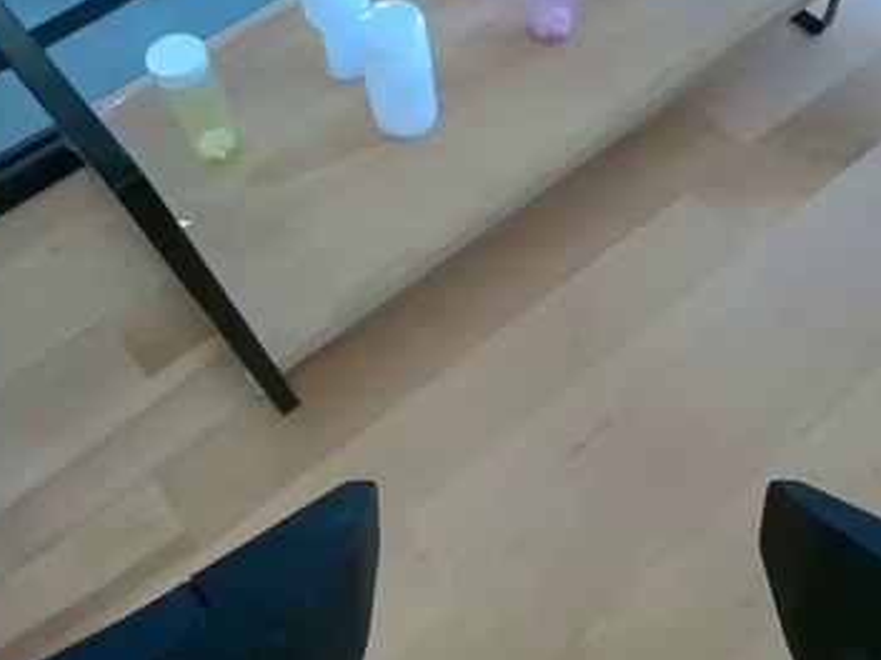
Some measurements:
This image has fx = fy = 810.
(1) In a left-right mirrored copy of the photo, which side of the white-capped bottle at (399, 68) is the white cap at (176, 56) on, right or left?
[1] left [2] right
Solution: 2
(2) Between the white-capped bottle at (399, 68) and the white cap at (176, 56), which has the larger pixel column number, counting from the image's left edge: the white-capped bottle at (399, 68) or the white cap at (176, 56)?
[1] the white cap [2] the white-capped bottle
Solution: 2
